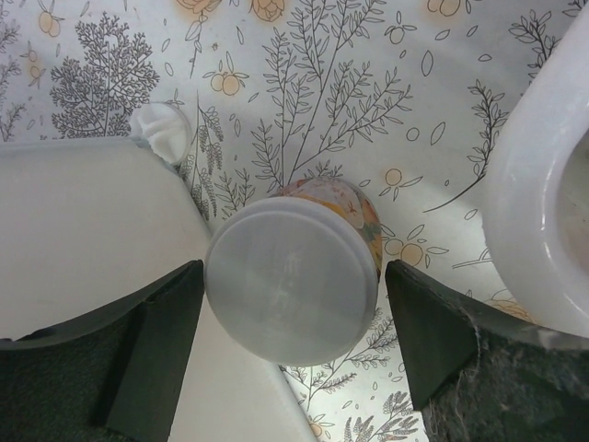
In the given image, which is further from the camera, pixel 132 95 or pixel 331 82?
pixel 132 95

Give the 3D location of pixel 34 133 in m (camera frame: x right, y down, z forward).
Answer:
(-0.172, -0.060, 0.233)

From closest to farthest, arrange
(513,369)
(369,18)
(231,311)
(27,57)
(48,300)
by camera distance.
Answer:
(513,369), (48,300), (231,311), (369,18), (27,57)

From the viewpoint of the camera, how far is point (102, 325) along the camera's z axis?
82mm

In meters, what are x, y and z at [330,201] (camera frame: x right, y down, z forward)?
(0.013, -0.010, 0.143)

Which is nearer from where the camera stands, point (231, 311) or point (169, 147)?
point (231, 311)

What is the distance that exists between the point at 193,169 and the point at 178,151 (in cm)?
1.4

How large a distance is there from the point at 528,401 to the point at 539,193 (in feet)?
0.134

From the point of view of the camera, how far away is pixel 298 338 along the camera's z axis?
5.25 inches

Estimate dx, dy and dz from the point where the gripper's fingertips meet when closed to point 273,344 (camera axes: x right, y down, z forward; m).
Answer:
(-0.008, 0.027, -0.013)

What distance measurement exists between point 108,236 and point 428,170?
0.147 metres

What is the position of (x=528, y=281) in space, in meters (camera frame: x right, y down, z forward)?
(0.053, 0.013, 0.081)

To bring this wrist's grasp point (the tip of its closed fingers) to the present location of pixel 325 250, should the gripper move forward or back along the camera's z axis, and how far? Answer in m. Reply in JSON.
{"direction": "back", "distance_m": 0.026}

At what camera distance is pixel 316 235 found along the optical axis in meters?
0.123

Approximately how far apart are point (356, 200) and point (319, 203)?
0.136 feet

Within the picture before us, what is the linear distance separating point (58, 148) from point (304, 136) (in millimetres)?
110

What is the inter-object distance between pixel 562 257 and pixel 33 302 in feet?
0.471

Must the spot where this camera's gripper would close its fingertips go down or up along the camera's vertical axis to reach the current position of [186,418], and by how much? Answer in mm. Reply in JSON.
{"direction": "down", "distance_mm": 59}

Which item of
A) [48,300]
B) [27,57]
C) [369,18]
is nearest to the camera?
[48,300]

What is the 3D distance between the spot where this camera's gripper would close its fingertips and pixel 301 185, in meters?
0.046

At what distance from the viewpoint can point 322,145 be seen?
0.187 m

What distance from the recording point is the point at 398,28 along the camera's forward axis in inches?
6.45

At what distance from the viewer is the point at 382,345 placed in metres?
0.209

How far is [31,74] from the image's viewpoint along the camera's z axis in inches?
8.69

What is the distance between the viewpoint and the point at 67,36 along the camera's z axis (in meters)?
0.208

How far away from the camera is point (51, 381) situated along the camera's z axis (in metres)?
0.062

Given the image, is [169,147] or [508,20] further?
[169,147]
